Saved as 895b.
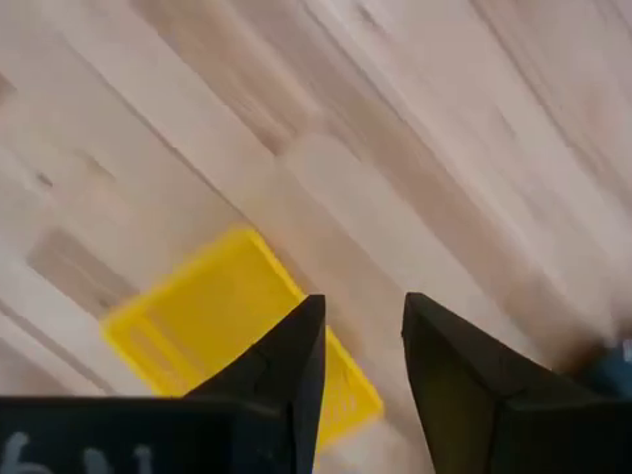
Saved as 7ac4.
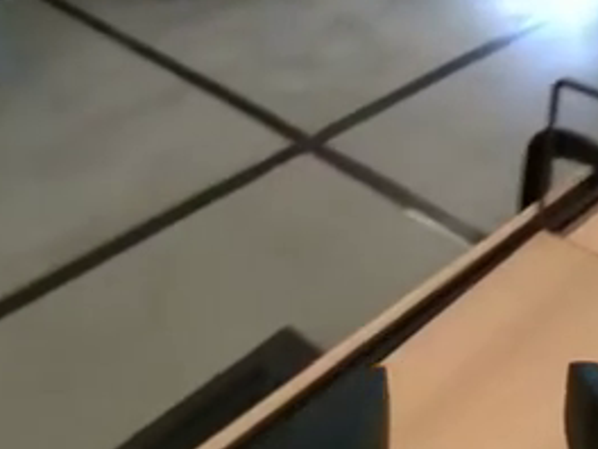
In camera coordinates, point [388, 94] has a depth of 266.6 cm.
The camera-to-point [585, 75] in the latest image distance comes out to 262.6 cm.
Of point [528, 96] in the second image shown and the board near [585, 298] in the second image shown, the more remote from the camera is point [528, 96] in the second image shown.
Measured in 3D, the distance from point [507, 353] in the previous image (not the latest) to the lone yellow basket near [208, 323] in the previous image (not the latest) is 27.7 cm.
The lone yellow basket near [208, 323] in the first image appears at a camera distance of 32.0 cm.
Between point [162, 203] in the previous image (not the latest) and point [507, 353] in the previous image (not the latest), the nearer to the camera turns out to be point [507, 353] in the previous image (not the latest).
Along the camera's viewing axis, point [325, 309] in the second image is 183.1 cm out.
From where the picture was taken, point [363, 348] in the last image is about 55.4 cm away.
